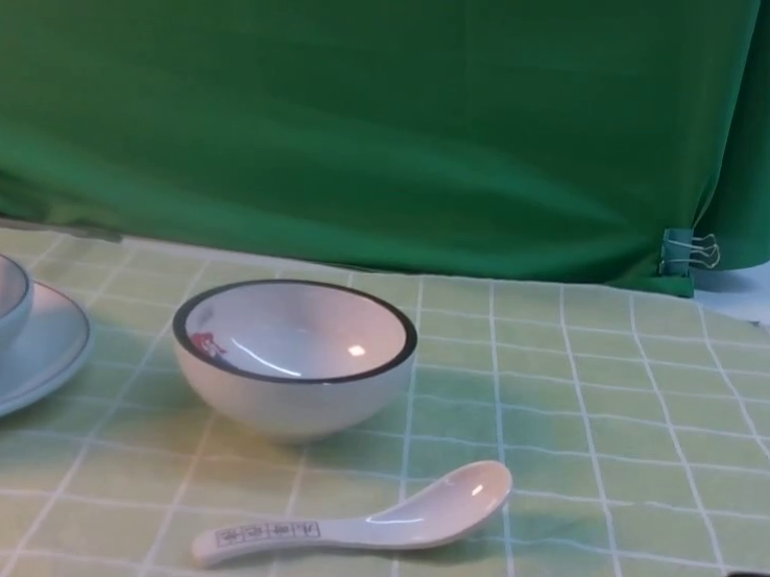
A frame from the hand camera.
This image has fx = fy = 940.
(1) How wide is the bowl at <294, 347>, so I know how far to open the claw (inches)? Tell me briefly.
Solution: Just about 3.8 inches.
(2) How far back from the lens is the plate (inches)? Tell me briefly.
Solution: Its depth is about 17.6 inches.
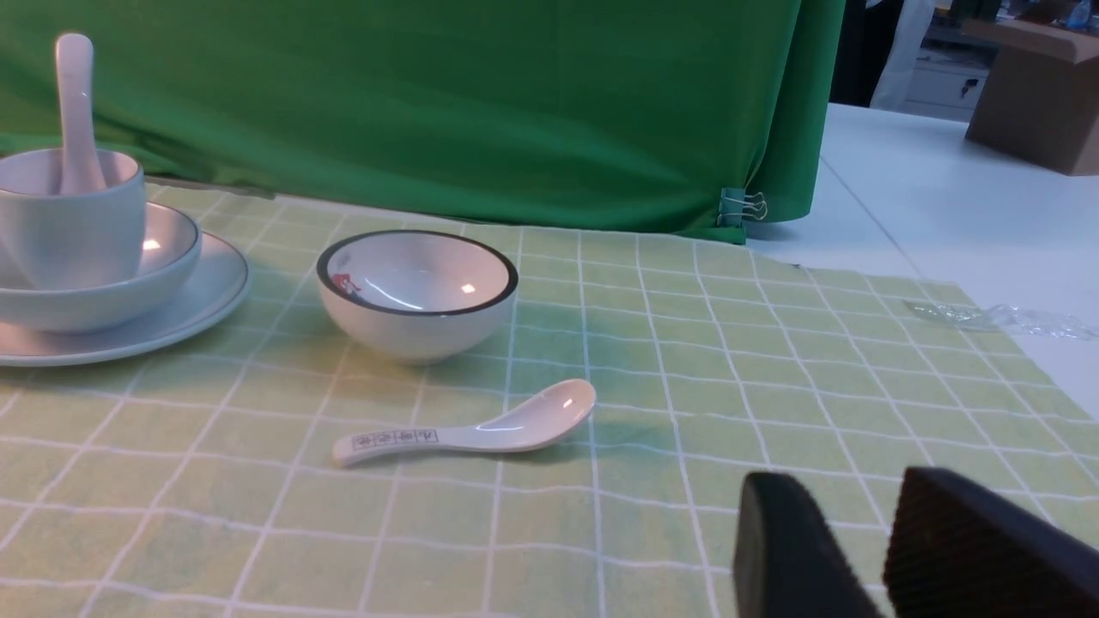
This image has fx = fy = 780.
(3) How far back from the lens is the handle at <81, 174> (inches)? Tell me briefly.
Solution: Its depth is about 15.8 inches.
